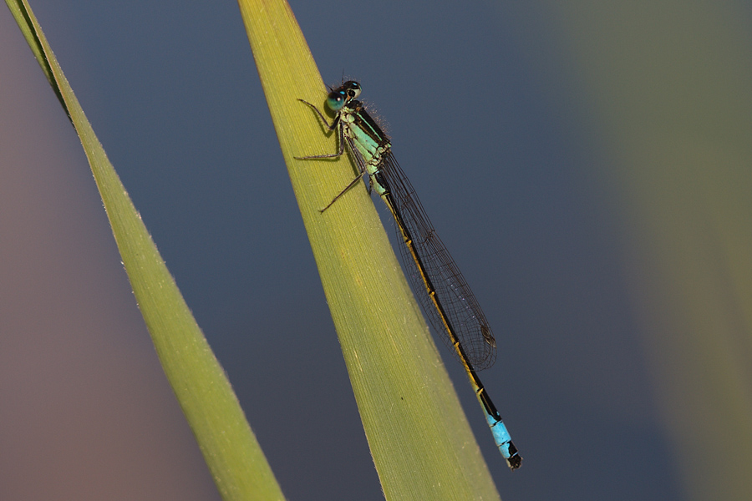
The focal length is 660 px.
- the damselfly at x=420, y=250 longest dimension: 1.2 inches
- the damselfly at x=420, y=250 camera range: 1.9 inches
